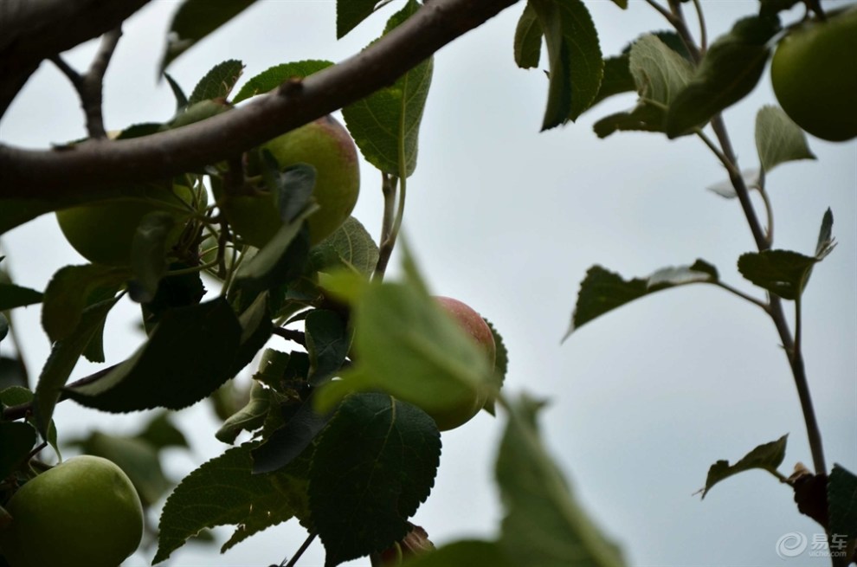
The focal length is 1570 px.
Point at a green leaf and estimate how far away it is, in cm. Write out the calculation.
Position in the image: (170, 363)
Edges: (86, 406), (239, 325)
Apparent size = sqrt((239 - 86)**2 + (406 - 325)**2) = 173 px
Real size ~ 7.8 cm
Distance from the camera = focal length * real size / apparent size = 1570 * 7.8 / 173 = 70.8 cm
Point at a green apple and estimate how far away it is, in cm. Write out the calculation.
Position in the image: (122, 222)
Edges: (67, 238), (202, 196)
Apparent size = sqrt((202 - 67)**2 + (238 - 196)**2) = 141 px
Real size ~ 6.5 cm
Distance from the camera = focal length * real size / apparent size = 1570 * 6.5 / 141 = 72.4 cm
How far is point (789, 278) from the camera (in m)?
0.835
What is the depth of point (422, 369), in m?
0.432
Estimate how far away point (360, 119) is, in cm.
86.8
